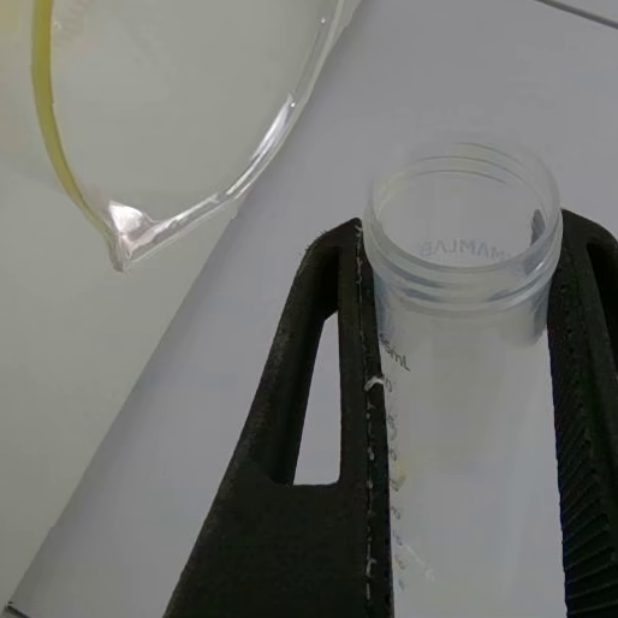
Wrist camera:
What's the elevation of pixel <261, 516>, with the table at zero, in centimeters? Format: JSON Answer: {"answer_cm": 14.2}
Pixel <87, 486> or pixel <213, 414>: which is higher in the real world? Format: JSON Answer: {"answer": "pixel <213, 414>"}
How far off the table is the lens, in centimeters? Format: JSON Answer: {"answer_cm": 16.7}
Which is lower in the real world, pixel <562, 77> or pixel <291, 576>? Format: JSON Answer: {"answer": "pixel <562, 77>"}
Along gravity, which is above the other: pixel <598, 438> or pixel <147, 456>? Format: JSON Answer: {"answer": "pixel <598, 438>"}
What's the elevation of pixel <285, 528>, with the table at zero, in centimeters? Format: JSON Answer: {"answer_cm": 14.6}
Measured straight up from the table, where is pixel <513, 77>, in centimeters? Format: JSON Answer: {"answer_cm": 9.5}
